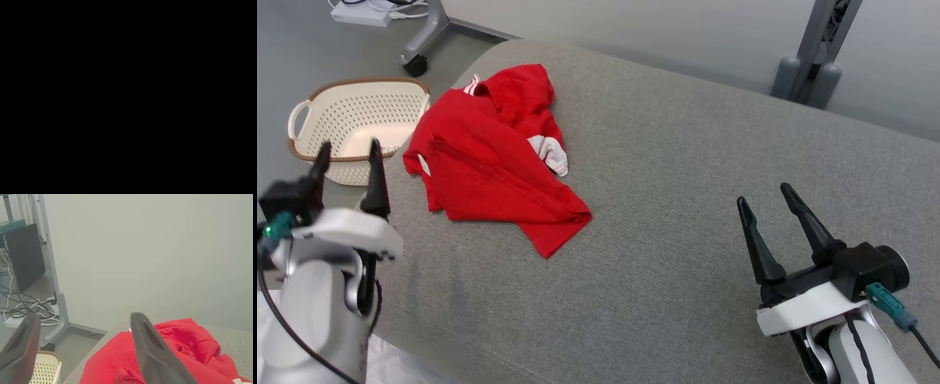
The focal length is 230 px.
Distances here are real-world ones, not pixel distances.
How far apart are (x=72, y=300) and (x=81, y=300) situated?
0.050m

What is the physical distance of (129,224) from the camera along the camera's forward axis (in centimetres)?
72.4

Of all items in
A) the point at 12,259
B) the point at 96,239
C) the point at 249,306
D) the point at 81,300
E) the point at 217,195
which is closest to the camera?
the point at 217,195

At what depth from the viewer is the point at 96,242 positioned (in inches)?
30.94

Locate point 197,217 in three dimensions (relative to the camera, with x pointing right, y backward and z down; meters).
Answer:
(0.188, -0.655, -0.193)

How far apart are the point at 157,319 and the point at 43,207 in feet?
1.861

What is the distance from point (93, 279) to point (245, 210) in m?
0.504

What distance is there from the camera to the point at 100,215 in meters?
0.743

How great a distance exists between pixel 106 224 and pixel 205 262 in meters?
0.324

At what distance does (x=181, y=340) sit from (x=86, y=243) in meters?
0.568

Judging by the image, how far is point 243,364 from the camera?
1.239 ft

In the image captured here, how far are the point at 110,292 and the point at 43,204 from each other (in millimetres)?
397

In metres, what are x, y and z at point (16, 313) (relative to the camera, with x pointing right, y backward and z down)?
(-0.613, -1.174, 0.135)

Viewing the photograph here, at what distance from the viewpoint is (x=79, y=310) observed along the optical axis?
94.4 cm

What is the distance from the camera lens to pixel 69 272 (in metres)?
0.878

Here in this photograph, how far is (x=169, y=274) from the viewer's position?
74.5 centimetres

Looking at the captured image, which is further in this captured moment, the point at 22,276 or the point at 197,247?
the point at 22,276

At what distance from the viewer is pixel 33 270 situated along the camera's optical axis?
1.526 meters

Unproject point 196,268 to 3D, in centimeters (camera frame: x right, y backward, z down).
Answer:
(20.2, -71.0, -5.9)

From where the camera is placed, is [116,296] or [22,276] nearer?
[116,296]

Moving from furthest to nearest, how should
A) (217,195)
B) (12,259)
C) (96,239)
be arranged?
(12,259) > (96,239) > (217,195)

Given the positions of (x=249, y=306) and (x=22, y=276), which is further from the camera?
(x=22, y=276)

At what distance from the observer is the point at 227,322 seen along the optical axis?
736 millimetres
